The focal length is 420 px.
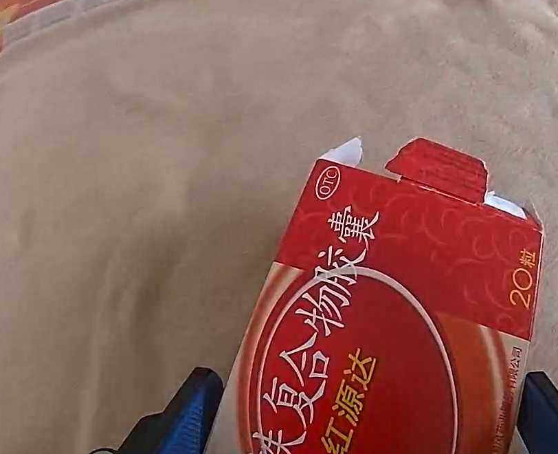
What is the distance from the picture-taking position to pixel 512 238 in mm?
111

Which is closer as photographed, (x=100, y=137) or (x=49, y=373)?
(x=49, y=373)

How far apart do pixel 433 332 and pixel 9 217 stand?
187mm

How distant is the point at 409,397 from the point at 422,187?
61 mm

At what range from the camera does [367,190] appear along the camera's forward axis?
0.395 ft

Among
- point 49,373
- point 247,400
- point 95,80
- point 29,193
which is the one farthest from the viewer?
point 95,80

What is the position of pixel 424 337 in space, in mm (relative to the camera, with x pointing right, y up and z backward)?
(37, -28, -101)

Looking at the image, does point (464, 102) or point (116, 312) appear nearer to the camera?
point (116, 312)

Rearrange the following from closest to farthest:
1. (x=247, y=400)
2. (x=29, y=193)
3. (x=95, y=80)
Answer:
(x=247, y=400), (x=29, y=193), (x=95, y=80)

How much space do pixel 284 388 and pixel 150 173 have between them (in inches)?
4.35

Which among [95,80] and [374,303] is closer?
[374,303]

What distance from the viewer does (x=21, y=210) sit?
17.3 centimetres

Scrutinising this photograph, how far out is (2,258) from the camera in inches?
6.42

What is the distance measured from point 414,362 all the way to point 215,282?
0.075 m

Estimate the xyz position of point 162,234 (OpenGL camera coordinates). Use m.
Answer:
(-0.045, -0.002, -0.158)

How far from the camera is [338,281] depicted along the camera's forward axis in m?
0.109

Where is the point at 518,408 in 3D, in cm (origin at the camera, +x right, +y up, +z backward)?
(6.0, -4.7, -8.9)

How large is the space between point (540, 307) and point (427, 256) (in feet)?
0.205

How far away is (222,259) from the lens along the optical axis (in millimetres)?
151

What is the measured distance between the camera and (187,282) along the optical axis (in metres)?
0.148

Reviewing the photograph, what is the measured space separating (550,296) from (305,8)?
19.7cm

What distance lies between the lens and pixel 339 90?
188mm

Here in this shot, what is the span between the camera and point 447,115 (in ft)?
0.583
